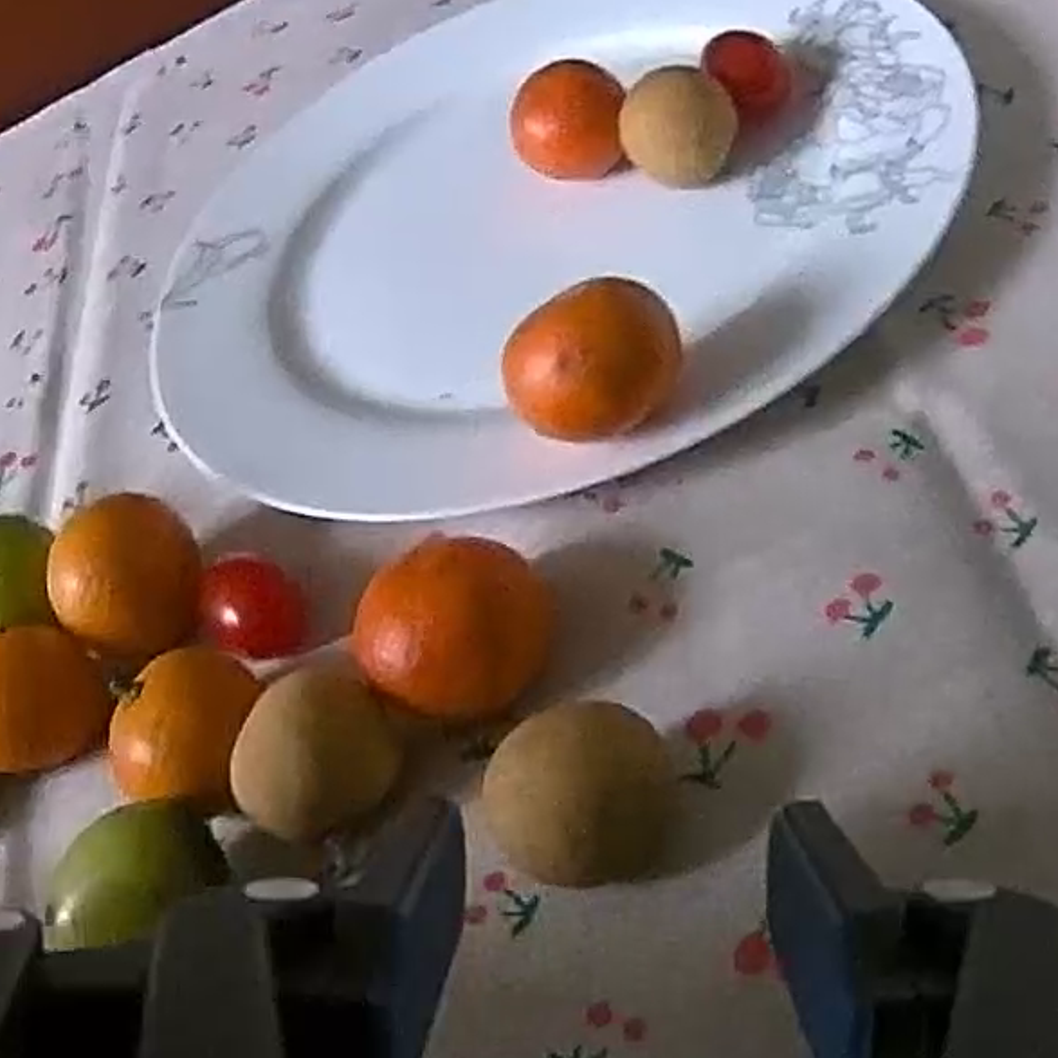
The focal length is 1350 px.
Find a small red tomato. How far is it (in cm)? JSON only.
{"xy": [256, 610], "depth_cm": 24.7}
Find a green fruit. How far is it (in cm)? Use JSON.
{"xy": [136, 862], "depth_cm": 20.3}
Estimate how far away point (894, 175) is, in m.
0.27
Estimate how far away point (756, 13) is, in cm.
33.3
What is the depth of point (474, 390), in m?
0.28
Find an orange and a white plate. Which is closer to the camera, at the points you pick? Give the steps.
Orange: at (456, 617), depth ≈ 21.5 cm
White plate: at (346, 292), depth ≈ 32.0 cm
Compare the depths: 21.5 < 32.0
Answer: orange
